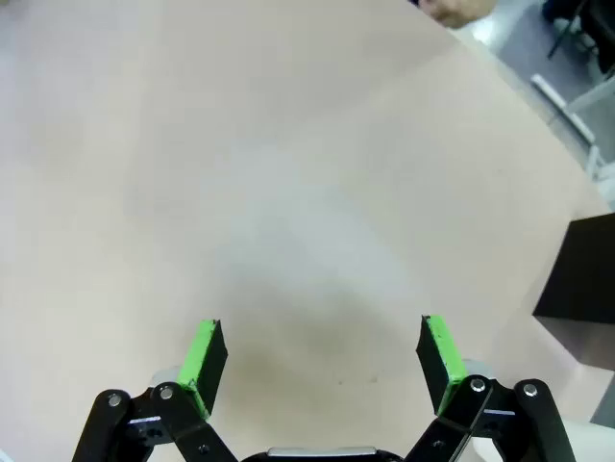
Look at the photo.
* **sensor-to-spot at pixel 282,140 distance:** 26.0 centimetres
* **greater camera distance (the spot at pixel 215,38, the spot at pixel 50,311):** The spot at pixel 215,38
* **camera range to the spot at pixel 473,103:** 28.8 centimetres
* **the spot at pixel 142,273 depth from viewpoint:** 23.7 centimetres
